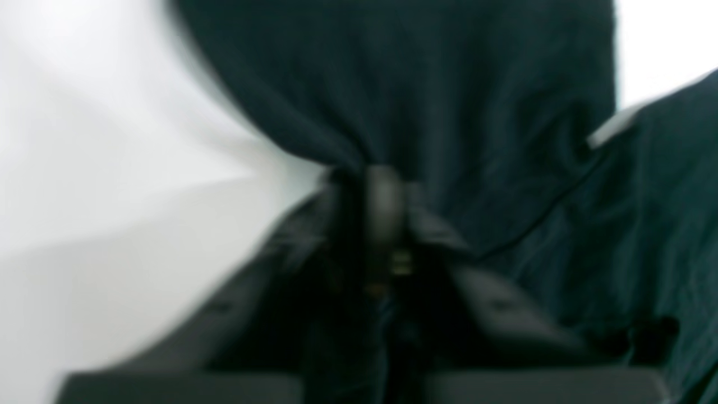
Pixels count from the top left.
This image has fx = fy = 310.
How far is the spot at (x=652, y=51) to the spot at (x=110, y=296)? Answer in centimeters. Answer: 25.4 cm
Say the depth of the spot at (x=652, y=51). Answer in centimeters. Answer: 14.4 cm
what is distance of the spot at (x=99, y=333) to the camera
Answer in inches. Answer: 4.2 in
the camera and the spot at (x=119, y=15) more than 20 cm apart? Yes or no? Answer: no
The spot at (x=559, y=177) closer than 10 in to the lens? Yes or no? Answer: yes
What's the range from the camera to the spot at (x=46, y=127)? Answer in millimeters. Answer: 96 mm
